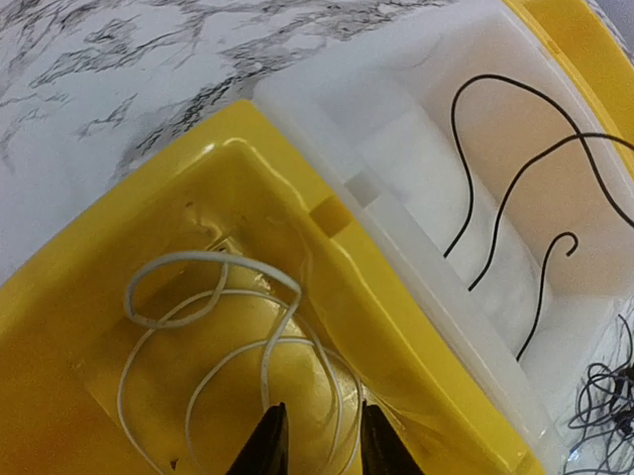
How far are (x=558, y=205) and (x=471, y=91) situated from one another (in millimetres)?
70

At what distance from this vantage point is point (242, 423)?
0.412ft

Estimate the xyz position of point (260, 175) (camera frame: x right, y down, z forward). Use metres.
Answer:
(-0.012, -0.013, 0.071)

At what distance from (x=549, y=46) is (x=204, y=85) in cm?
16.3

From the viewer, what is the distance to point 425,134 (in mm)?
171

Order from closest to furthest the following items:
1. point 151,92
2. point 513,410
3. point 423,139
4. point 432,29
point 513,410 < point 432,29 < point 151,92 < point 423,139

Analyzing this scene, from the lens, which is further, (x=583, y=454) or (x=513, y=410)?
(x=583, y=454)

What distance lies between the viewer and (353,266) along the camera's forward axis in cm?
7.0

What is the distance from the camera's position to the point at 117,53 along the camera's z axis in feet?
0.487

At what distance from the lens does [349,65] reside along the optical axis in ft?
0.264

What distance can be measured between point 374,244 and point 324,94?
0.038 m

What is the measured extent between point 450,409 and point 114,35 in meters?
0.232

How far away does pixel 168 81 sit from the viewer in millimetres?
152

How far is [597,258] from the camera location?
0.133 m

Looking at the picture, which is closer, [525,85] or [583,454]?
[525,85]

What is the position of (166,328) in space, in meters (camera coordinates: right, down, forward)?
(-0.061, 0.037, 0.126)

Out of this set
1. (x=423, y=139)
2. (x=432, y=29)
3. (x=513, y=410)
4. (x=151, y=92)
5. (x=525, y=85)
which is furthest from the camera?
(x=423, y=139)

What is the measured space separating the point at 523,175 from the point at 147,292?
7.07 inches

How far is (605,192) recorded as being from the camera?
0.367 ft

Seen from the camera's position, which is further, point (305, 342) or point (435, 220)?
point (435, 220)

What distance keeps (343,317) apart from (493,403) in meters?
0.046

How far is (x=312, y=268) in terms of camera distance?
0.282 ft

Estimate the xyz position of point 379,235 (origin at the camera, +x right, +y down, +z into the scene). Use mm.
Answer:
(13, 0, 73)
